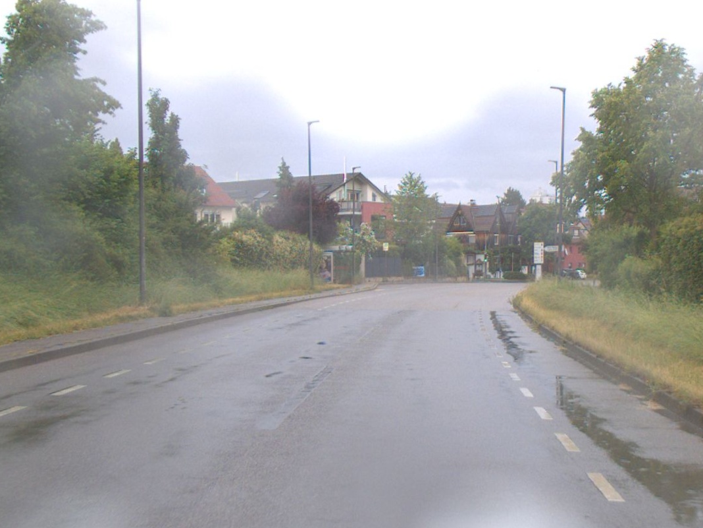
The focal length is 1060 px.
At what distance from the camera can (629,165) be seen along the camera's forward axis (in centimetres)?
4919

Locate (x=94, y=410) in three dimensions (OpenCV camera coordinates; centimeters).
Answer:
(-268, 146, 1134)

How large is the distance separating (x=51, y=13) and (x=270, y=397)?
1698cm

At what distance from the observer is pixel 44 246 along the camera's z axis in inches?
1092

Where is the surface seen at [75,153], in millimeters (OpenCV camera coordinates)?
(-6832, -2622, 26964)

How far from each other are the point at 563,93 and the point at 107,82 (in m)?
20.3

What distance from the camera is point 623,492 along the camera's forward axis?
7.37m

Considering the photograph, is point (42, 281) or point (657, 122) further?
point (657, 122)

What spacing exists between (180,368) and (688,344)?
23.6ft

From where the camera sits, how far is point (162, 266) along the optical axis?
120ft

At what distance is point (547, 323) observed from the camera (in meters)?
27.1

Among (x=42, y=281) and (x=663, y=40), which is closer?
(x=42, y=281)

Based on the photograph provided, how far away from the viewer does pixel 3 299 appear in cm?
2235

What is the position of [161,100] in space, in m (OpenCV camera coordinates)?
(-7.70, -6.34, 43.97)

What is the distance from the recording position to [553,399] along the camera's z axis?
41.3ft

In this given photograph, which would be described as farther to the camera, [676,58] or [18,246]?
[676,58]

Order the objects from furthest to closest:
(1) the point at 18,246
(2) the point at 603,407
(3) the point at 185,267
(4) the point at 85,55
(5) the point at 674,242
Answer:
(3) the point at 185,267 > (5) the point at 674,242 > (4) the point at 85,55 > (1) the point at 18,246 > (2) the point at 603,407

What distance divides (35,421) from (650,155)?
142ft

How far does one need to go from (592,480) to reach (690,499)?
796 millimetres

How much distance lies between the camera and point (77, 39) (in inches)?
1055

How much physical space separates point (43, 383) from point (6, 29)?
601 inches

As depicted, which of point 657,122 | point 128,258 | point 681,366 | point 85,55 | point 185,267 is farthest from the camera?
point 657,122

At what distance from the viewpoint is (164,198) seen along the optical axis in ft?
131
